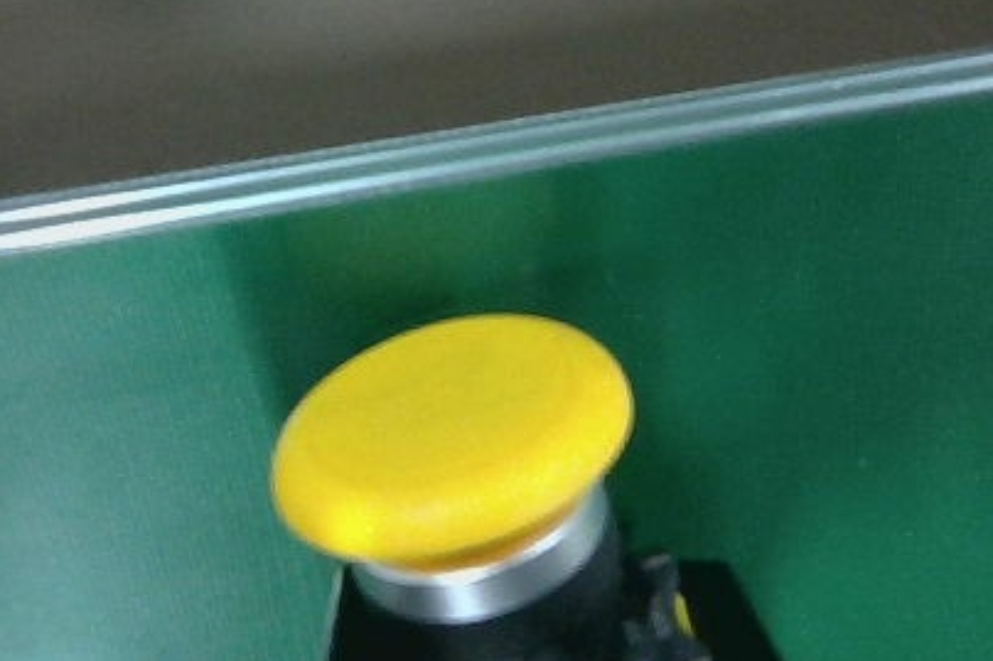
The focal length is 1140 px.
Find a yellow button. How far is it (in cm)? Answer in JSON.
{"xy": [458, 436], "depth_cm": 13.0}
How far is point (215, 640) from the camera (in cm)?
15.6
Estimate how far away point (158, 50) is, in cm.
20.0
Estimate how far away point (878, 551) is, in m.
0.158
